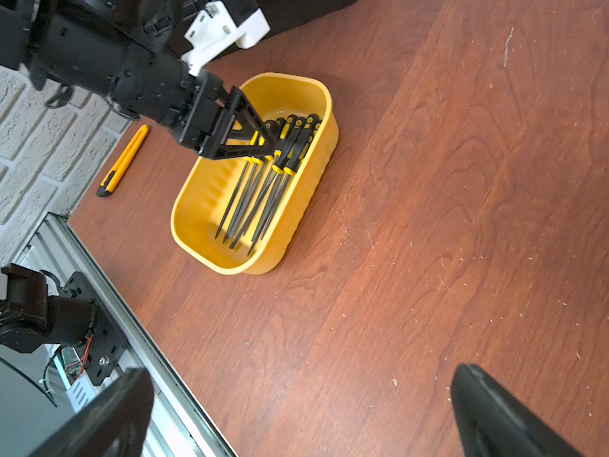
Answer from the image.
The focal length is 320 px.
The spot at pixel <146, 266> lies at roughly 20 inches from the camera.
The spot at pixel <352, 141> has a depth from the camera of 16 inches.
The actual distance between the spot at pixel <318, 54> and the spot at pixel <146, 266> is close to 16 inches.
distance from the spot at pixel <352, 141> to the spot at pixel <545, 203> is roughly 8 inches
In camera coordinates, the spot at pixel <318, 54> has a depth of 19 inches.
The Euclidean distance from the spot at pixel <585, 441> to the spot at pixel <148, 247> measures 22 inches.
The camera depth at the spot at pixel <545, 203> is 11 inches.
